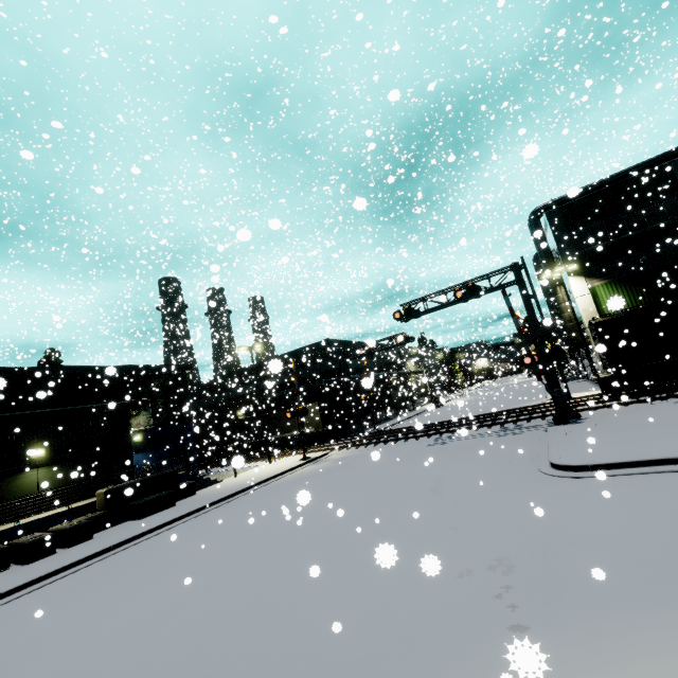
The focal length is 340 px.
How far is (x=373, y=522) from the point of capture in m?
10.2

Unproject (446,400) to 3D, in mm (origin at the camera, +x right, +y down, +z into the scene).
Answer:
(18724, 10792, 59031)

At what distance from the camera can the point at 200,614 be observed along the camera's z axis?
7188 mm

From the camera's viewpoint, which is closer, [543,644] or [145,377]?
[543,644]

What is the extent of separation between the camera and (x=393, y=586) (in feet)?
21.8

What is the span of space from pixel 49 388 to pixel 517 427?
1269 inches

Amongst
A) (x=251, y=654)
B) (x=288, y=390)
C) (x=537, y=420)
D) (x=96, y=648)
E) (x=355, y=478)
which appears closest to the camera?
(x=251, y=654)

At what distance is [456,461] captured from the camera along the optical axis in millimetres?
15562

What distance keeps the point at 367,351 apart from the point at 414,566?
27127 millimetres

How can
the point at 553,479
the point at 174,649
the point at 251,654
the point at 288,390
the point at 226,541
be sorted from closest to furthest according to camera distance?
the point at 251,654 < the point at 174,649 < the point at 553,479 < the point at 226,541 < the point at 288,390

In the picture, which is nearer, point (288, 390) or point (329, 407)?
point (329, 407)

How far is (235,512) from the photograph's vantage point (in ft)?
50.3

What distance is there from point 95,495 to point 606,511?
23.0 metres

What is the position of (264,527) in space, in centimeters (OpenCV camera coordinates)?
(-270, 679, 1224)

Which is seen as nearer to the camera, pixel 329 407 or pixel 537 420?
pixel 537 420

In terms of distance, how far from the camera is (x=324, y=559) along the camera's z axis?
8.47m

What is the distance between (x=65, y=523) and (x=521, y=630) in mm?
19100

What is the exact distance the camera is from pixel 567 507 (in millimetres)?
8328

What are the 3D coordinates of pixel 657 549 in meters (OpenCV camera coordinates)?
(5.59, 3.69, 5.95)

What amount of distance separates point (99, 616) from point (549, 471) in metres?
13.2

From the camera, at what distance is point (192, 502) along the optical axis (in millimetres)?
18453

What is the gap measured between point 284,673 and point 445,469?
10921 mm

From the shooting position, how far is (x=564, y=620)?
15.9 feet
